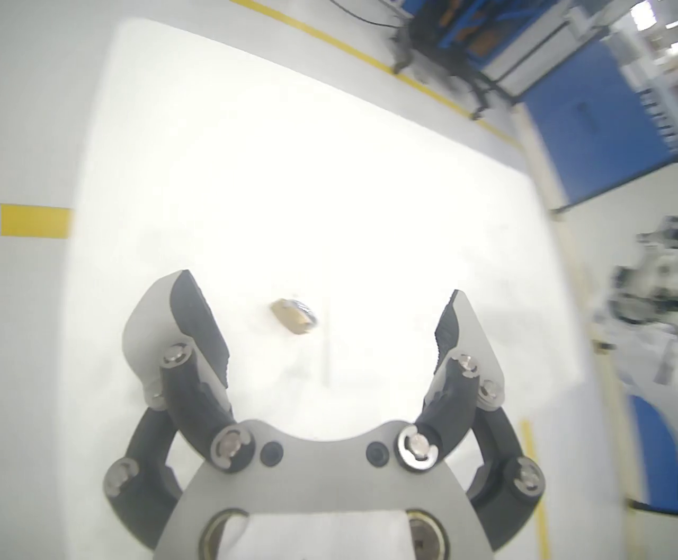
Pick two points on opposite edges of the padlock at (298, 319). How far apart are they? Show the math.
True size ≈ 4.5 cm
Edges: (280, 298), (309, 332)
Apparent size = sqrt((309 - 280)^2 + (332 - 298)^2) = 45 px
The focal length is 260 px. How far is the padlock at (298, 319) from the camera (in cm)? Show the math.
Depth = focal length * true size / apparent size = 260 * 4.5 / 45 = 26.0 cm
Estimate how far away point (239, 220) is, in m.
0.274
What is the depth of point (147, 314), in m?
0.084
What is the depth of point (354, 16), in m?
1.860
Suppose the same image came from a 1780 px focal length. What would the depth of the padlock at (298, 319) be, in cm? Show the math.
Depth = focal length * true size / apparent size = 1780 * 4.5 / 45 = 178.0 cm
